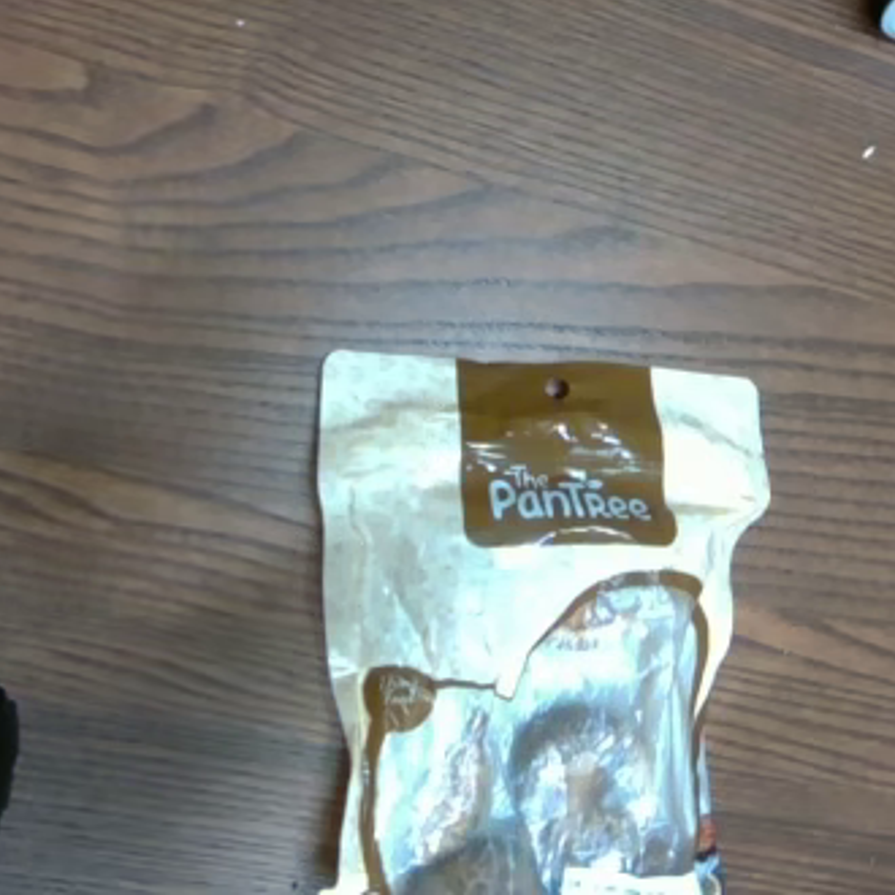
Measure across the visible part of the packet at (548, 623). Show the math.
True size ≈ 14.1 cm
Endpoints: (326, 623), (730, 623)
Size in pixels = 730 − 326 = 404 px
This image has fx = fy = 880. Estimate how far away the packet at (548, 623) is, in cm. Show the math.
Distance from the camera = focal length × true size ÷ size in pixels = 880 × 14.1 ÷ 404 = 30.7 cm
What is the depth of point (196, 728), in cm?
27.3
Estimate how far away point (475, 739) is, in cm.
27.6
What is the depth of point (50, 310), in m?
0.269
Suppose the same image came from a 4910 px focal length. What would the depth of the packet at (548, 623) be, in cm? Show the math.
Distance from the camera = focal length × true size ÷ size in pixels = 4910 × 14.1 ÷ 404 = 171.4 cm
